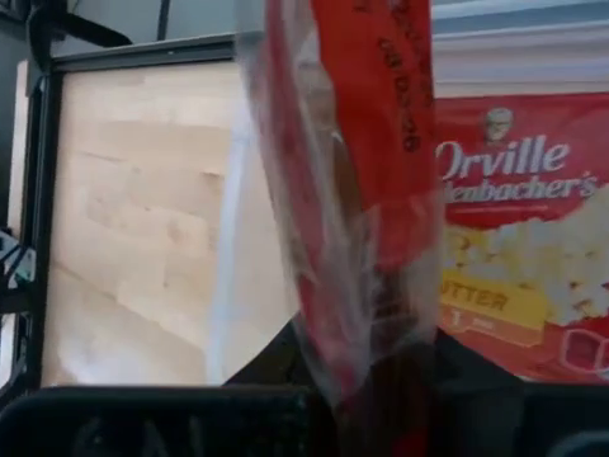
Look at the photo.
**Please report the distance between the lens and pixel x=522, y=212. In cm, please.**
13.8 cm

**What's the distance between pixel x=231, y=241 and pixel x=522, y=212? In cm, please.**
30.7 cm

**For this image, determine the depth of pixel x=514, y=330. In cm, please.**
13.7 cm

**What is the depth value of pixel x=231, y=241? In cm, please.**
40.8 cm

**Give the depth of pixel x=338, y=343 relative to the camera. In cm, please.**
7.0 cm

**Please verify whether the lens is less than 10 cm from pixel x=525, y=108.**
no

